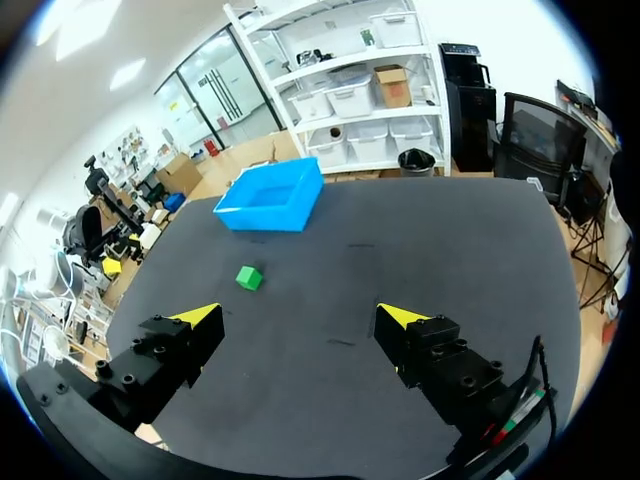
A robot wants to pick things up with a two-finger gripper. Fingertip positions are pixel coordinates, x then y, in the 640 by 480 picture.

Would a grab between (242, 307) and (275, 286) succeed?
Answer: No

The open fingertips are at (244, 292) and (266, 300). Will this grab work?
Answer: No

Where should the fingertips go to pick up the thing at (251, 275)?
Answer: [[237, 292], [267, 270]]

